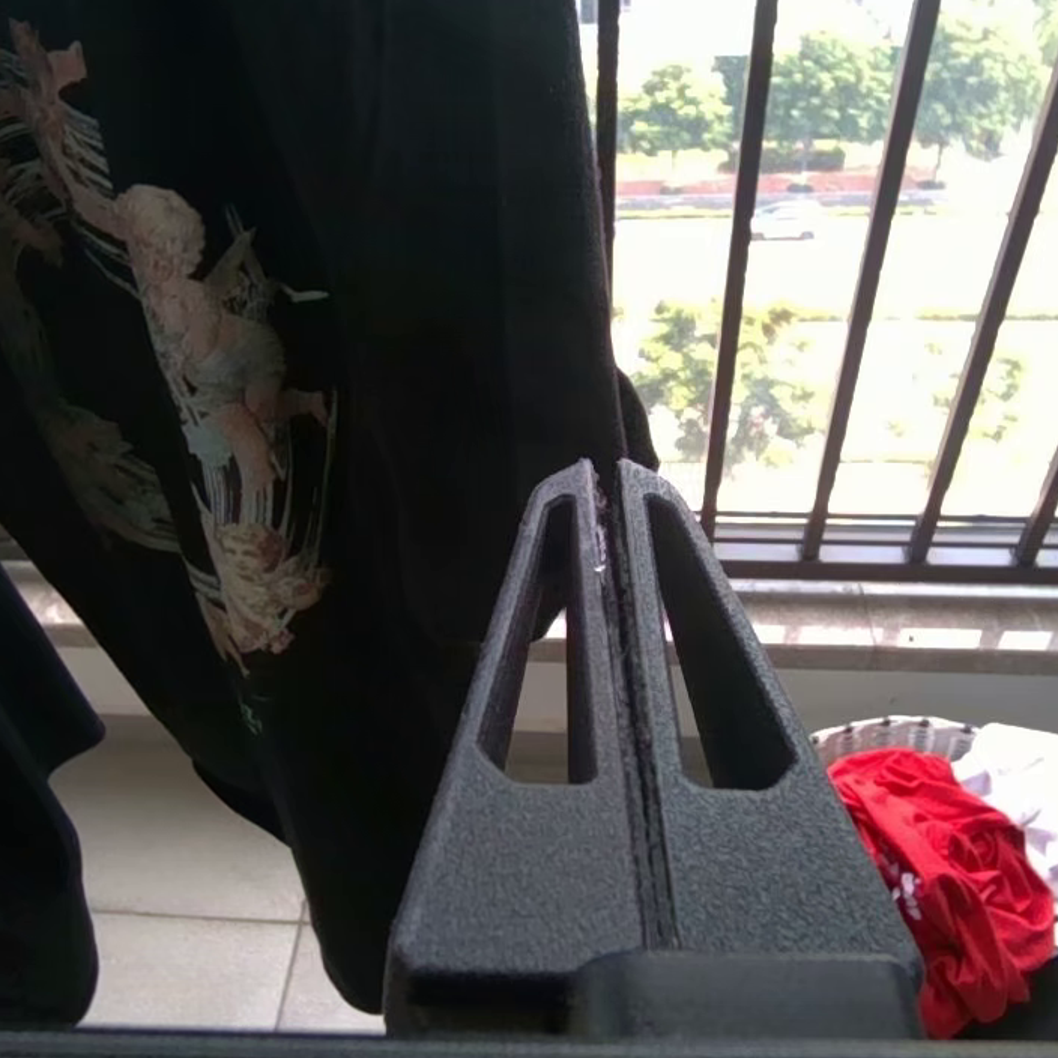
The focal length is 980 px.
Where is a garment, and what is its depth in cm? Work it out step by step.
Position in the image: (940, 840)
Endpoints: (907, 749), (1005, 1009)
Apparent size = √((1005 − 907)² + (1009 − 749)²) = 278 px
Real size ≈ 23.7 cm
Depth = focal length × real size / apparent size = 980 × 23.7 / 278 = 83.5 cm
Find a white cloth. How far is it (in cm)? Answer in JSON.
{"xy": [1027, 768], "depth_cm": 90.4}
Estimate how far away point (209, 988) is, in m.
1.149
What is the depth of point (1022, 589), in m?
1.170
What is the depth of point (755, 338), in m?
1.010
